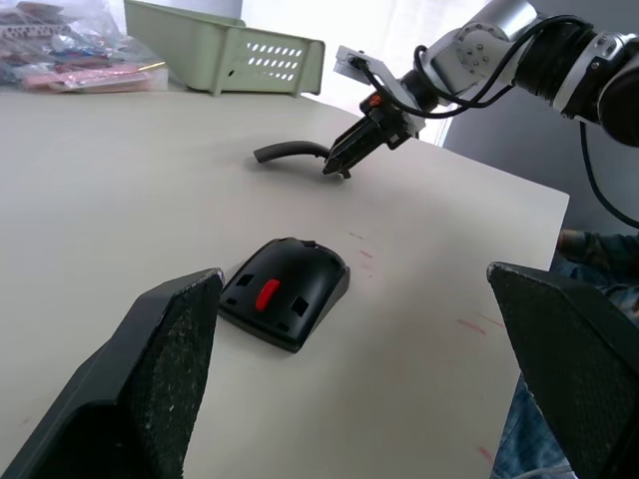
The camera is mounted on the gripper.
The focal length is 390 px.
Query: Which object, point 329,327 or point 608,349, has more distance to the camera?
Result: point 329,327
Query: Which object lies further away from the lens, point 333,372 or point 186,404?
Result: point 333,372
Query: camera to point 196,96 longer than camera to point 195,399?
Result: yes
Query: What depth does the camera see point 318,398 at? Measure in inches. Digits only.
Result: 7.3
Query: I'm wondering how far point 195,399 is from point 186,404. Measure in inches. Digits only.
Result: 0.2
